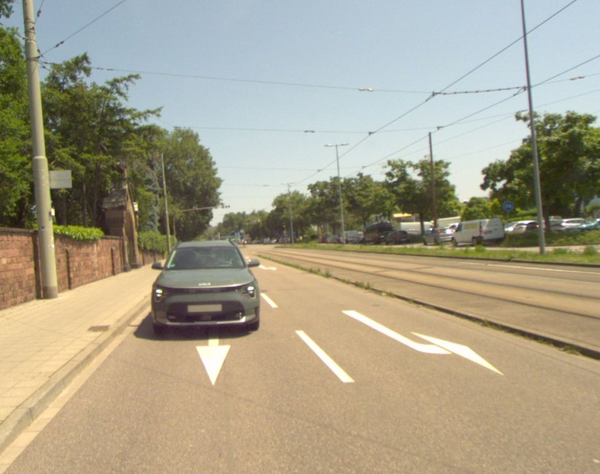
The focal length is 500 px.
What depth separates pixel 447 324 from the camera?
972cm

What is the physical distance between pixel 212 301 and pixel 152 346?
50.7 inches

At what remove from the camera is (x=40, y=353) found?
676cm

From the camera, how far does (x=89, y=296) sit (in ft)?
46.8

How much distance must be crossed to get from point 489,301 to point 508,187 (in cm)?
3058

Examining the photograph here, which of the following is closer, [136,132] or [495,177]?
[136,132]

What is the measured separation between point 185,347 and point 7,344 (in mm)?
2984

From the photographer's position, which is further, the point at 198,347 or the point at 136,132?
the point at 136,132

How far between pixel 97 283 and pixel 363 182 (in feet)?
194

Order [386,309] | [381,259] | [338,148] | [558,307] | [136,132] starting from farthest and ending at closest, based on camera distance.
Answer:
[338,148] > [381,259] > [136,132] > [386,309] > [558,307]

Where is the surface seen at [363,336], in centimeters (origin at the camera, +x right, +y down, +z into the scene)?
(95, 165, 850)

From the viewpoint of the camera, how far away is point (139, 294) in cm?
1454

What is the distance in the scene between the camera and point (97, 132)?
26727 millimetres

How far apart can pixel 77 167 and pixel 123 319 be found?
1688 cm

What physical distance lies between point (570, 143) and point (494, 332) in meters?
29.3

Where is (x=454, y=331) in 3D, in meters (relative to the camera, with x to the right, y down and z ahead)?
(2.46, 1.59, 8.91)

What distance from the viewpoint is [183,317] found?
744cm

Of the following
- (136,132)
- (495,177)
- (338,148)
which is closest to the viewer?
(136,132)

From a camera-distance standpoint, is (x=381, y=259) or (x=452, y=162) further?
(x=452, y=162)

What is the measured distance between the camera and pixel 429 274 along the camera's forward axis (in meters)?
18.8

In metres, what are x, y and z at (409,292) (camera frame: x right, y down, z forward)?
(2.75, 1.50, 14.02)

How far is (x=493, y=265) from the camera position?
67.5 ft

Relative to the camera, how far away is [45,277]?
12645mm
